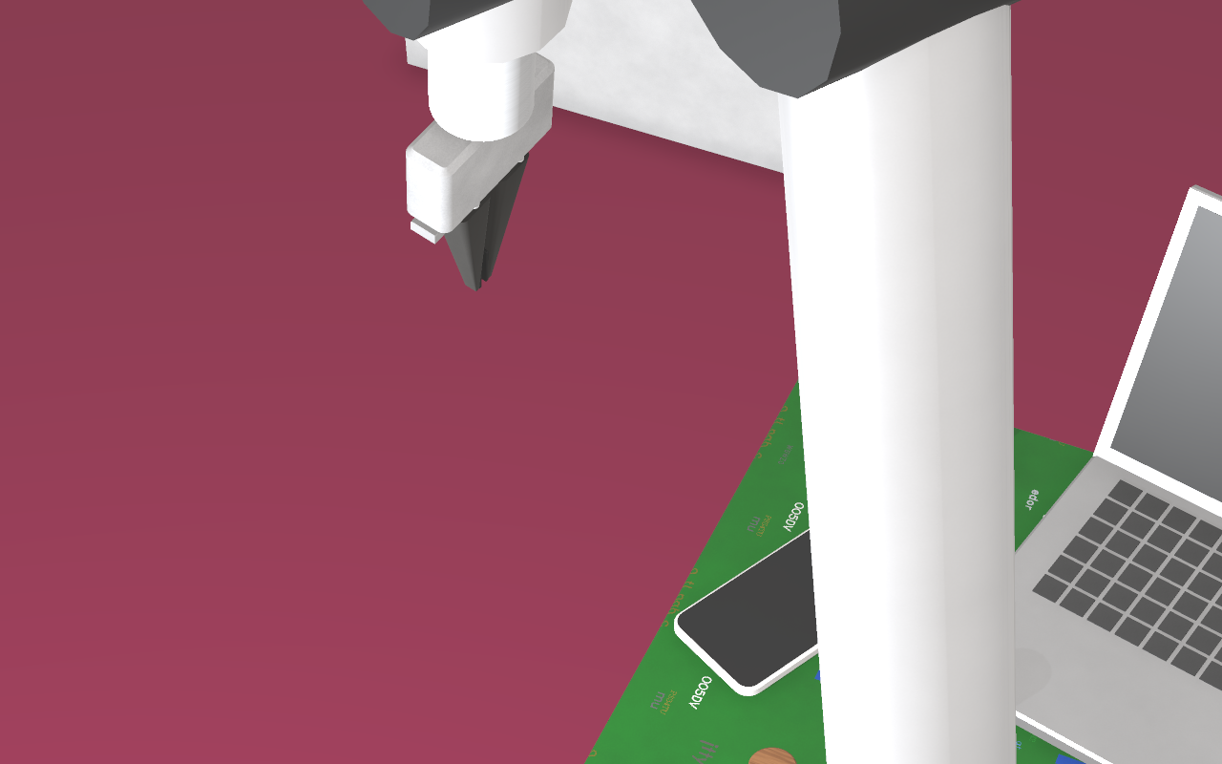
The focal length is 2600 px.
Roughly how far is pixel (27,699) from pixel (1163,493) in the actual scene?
Approximately 1.14 m.
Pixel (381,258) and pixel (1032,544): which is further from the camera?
Pixel (381,258).
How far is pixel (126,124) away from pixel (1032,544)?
Approximately 1.55 m.
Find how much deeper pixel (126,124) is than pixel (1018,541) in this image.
Approximately 1.25 m.
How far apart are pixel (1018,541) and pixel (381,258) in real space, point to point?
Approximately 1.23 m.
